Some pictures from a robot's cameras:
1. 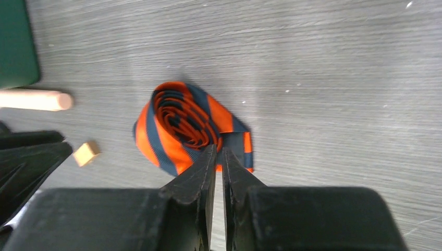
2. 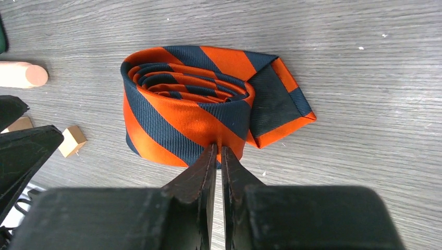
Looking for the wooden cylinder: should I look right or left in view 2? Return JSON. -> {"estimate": "left"}
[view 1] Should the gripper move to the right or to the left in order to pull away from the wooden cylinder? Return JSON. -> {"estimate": "right"}
